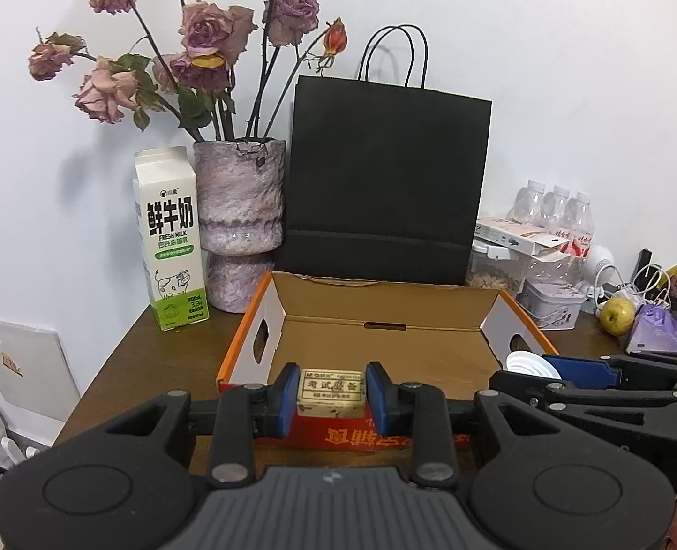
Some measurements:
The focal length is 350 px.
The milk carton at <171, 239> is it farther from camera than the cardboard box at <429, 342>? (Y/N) N
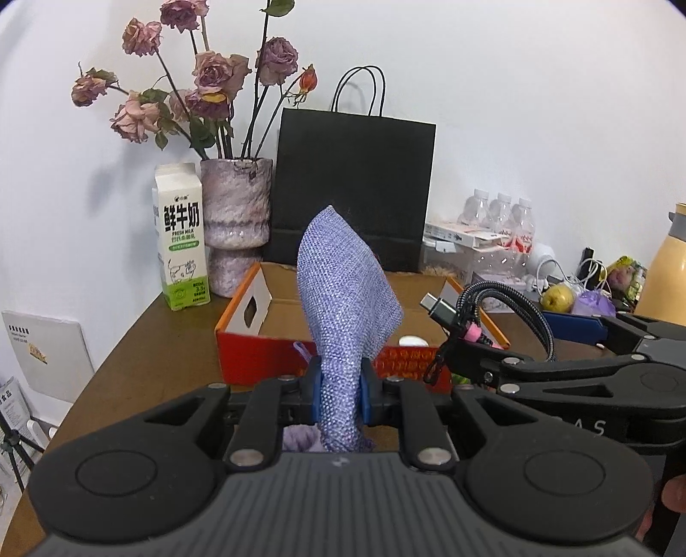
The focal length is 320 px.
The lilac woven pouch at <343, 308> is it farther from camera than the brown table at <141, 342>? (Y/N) N
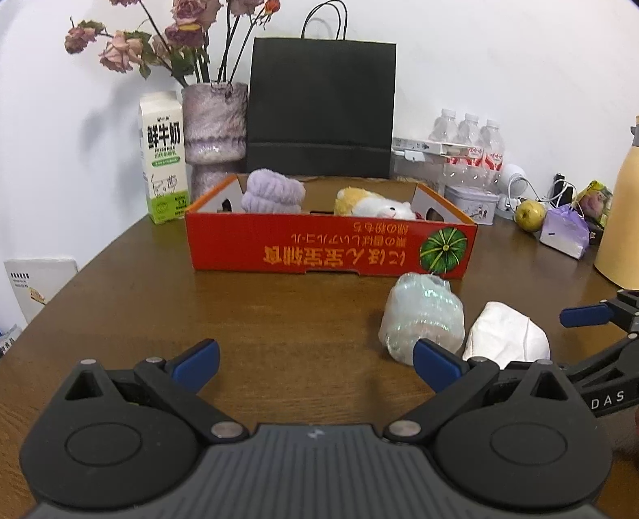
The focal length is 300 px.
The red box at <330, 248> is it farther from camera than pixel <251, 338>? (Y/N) Y
